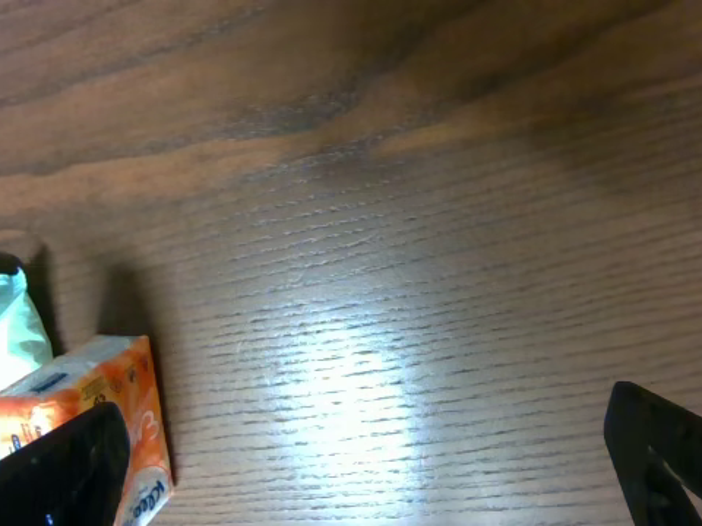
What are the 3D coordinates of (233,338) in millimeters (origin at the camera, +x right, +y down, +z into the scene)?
(-44, 28, 180)

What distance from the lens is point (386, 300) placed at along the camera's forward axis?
166mm

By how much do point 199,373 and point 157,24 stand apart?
0.126 m

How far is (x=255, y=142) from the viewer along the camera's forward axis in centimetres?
15.9

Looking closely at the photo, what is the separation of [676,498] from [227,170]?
148 millimetres

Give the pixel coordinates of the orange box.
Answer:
[95, 395]

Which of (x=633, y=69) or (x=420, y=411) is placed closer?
(x=633, y=69)

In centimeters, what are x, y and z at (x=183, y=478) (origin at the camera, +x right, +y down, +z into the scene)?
(-7.1, 9.2, 20.1)

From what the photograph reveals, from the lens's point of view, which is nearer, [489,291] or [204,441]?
[489,291]

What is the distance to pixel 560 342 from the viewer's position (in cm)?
15.9

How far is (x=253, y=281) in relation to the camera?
0.172 m

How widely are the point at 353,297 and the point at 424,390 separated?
0.142ft

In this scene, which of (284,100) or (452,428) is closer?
(284,100)

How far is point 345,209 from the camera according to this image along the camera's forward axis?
16.0 cm

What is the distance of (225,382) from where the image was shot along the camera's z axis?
185mm

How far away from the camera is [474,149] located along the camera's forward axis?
148 millimetres

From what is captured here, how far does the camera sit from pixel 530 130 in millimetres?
144

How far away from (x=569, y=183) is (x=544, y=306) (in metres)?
0.041
